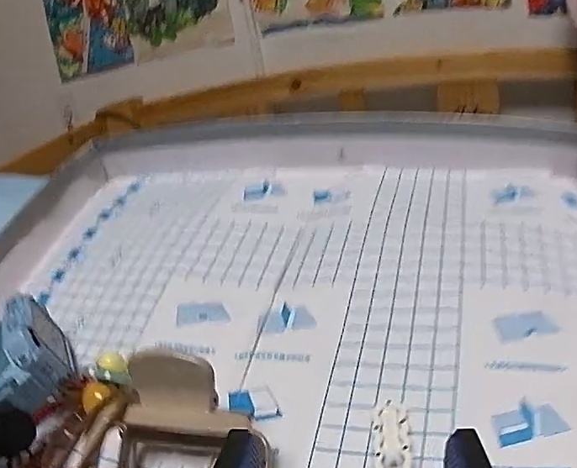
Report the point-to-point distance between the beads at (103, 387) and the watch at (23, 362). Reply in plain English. The 3D distance between the beads at (103, 387) and the watch at (23, 362) comes to 3.7cm.
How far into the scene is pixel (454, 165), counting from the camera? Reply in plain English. Pixel (454, 165) is at a depth of 30.4cm.
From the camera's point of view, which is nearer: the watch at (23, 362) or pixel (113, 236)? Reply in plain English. Checking the watch at (23, 362) against pixel (113, 236), the one with less depth is the watch at (23, 362).
